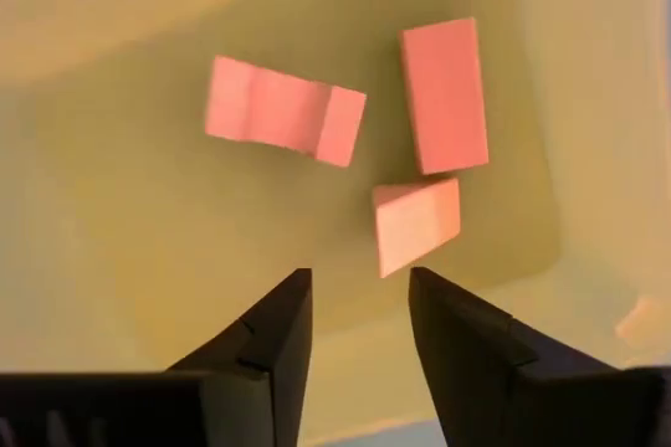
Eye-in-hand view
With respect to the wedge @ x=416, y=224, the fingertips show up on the left side of the frame.
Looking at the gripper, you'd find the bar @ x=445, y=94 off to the right in this shot.
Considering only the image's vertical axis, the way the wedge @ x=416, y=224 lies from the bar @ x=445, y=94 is down.
